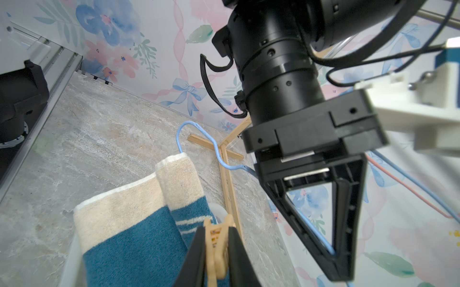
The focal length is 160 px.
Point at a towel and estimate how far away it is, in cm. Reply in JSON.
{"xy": [136, 224], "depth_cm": 19.4}
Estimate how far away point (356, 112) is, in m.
0.078
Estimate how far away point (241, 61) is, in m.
0.128
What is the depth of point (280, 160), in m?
0.112
